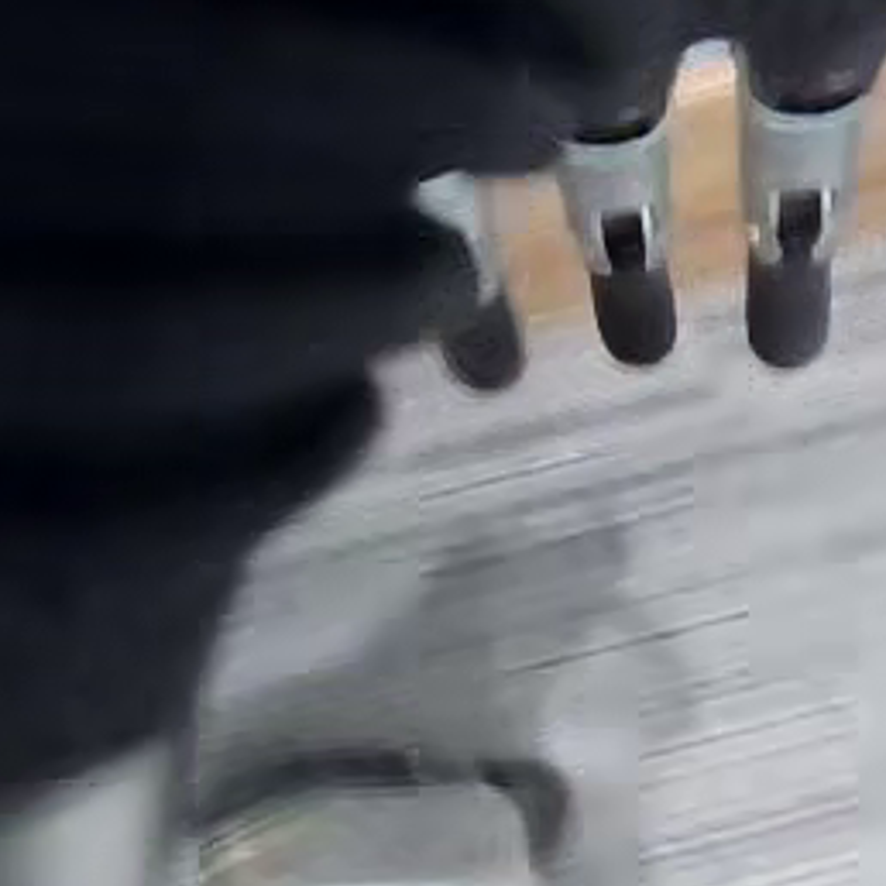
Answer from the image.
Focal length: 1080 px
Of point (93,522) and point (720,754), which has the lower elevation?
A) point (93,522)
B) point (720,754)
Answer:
B
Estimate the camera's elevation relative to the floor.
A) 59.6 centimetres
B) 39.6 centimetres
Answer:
A
